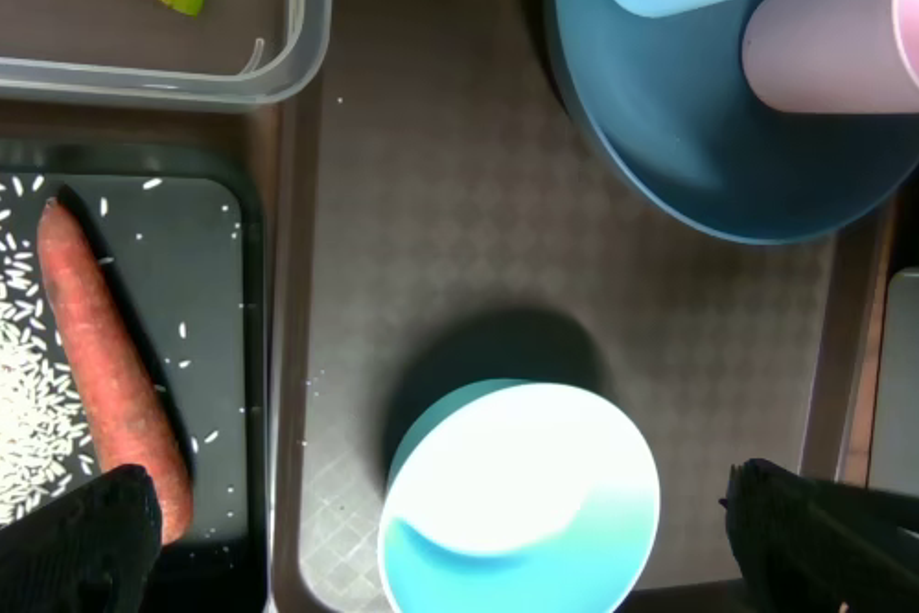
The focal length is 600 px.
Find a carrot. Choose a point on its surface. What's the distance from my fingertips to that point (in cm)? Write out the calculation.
Where the fingertips would meet: pixel (431, 494), depth ≈ 9.5 cm
Carrot: pixel (127, 420), depth ≈ 21.7 cm
Forward = object depth - fingertip depth = 21.7 - 9.5 = 12.2 cm
Right of the fingertips ≈ -11.2 cm
Down from the fingertips ≈ 1.7 cm
Straight-line distance = sqrt(forward^2 + right^2 + down^2) = sqrt(12.2^2 + (-11.2)^2 + 1.7^2) = 16.6 cm
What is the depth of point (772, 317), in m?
0.309
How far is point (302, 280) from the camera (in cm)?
24.6
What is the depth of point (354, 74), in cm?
24.1
